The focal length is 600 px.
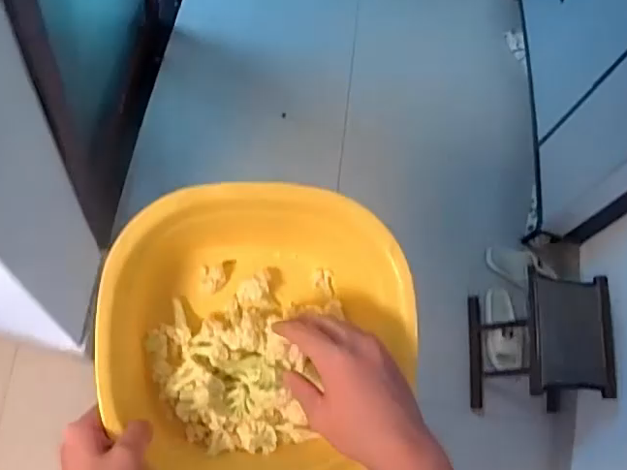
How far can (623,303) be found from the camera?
55.10 inches

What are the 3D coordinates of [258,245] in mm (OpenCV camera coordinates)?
(-55, 11, 596)

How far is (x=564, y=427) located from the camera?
1.527m

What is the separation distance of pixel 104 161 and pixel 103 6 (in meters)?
0.438

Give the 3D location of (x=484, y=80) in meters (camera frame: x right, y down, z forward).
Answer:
(0.601, -0.543, 1.979)

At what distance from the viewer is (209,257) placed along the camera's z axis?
58.5 cm

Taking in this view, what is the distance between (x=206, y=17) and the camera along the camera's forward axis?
6.318 ft

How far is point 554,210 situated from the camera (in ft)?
5.539

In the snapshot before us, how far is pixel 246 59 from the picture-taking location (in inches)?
74.44

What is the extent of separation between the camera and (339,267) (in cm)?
60.1

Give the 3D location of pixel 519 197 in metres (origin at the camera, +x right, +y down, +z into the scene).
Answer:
(0.656, -0.128, 1.813)

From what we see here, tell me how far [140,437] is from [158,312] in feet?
0.458

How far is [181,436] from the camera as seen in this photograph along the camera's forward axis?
20.82 inches

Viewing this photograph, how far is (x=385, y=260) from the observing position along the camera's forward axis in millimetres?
532
